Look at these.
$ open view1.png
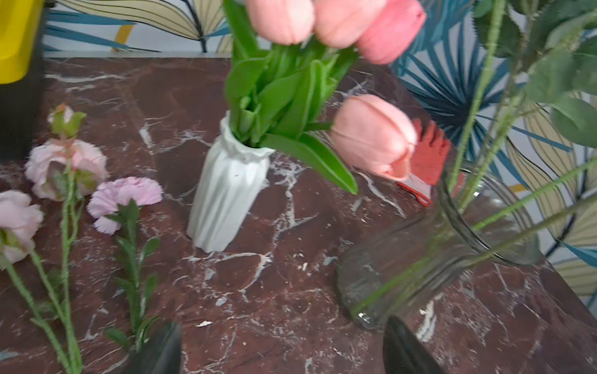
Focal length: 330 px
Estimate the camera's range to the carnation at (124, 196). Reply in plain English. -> 34 centimeters from the camera.
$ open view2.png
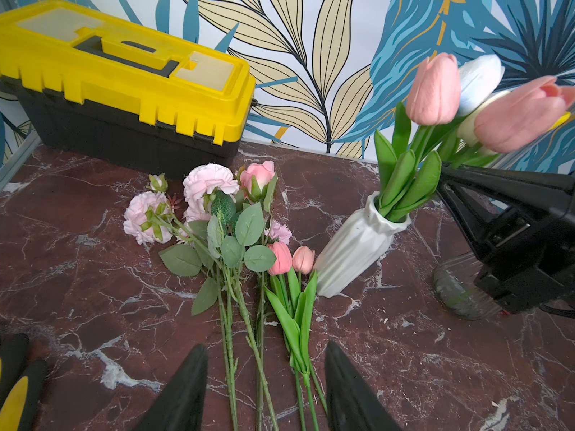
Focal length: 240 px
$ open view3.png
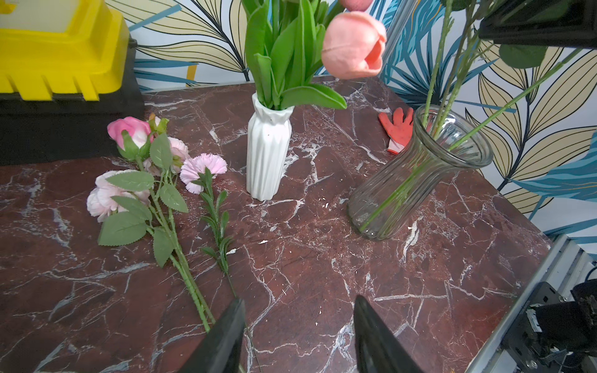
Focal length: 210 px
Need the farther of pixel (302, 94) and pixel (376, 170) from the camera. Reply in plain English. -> Pixel (376, 170), I'd say.
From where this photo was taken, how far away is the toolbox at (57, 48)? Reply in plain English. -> About 23 centimeters.
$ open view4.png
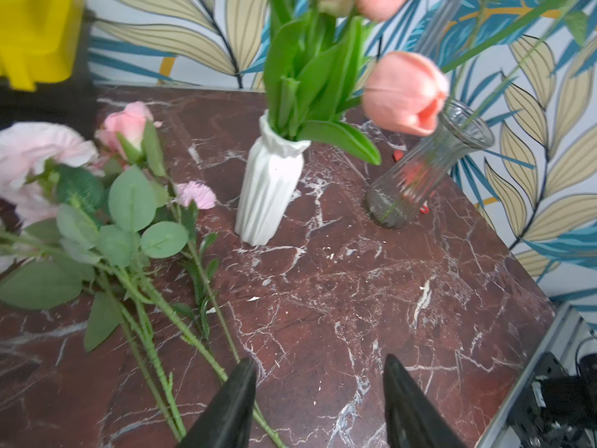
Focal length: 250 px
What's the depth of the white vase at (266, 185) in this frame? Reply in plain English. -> Depth: 27 centimeters.
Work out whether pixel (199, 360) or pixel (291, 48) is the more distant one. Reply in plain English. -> Pixel (199, 360), by depth.
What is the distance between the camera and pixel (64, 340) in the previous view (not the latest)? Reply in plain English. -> 23 centimeters or so.
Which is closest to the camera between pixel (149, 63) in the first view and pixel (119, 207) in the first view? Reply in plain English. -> Pixel (119, 207) in the first view is in front.
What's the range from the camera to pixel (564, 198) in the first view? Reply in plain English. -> Roughly 69 centimeters.
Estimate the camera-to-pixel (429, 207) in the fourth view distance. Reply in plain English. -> 58 centimeters or so.
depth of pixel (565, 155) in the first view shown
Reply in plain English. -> Approximately 67 centimeters.
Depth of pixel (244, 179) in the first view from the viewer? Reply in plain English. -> It's 30 centimeters away.
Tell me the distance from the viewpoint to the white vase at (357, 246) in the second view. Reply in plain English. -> The white vase at (357, 246) in the second view sits about 31 centimeters away.
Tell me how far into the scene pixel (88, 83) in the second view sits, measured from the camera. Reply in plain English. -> 30 centimeters from the camera.
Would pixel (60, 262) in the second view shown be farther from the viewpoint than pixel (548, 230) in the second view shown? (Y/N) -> Y
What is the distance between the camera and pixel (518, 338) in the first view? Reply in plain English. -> 54 centimeters, roughly.
